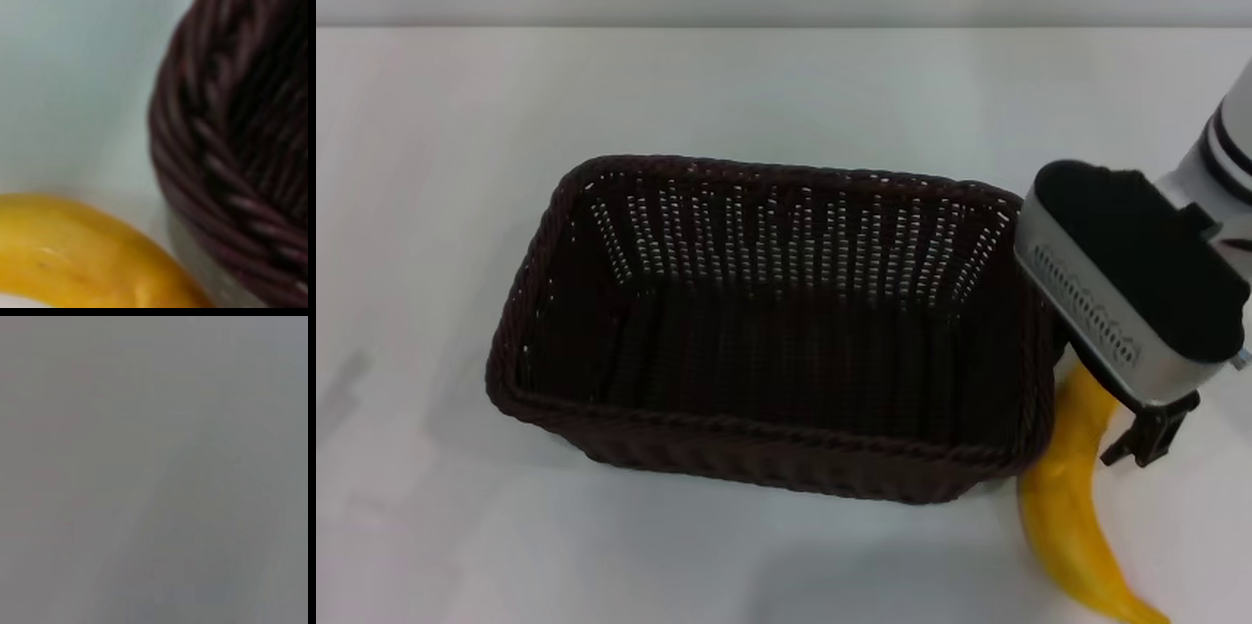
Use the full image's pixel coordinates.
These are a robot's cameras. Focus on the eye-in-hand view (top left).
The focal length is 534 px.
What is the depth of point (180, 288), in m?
0.190
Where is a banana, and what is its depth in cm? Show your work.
Position in the image: (52, 259)
Opposite edges: (41, 301), (47, 196)
Span in pixels = √((47 − 41)² + (301 − 196)²) = 105 px
Real span ≈ 3.7 cm
Distance = focal length × real span ÷ span in pixels = 534 × 3.7 ÷ 105 = 18.8 cm
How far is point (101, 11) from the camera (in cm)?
24.3
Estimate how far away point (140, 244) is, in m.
0.197
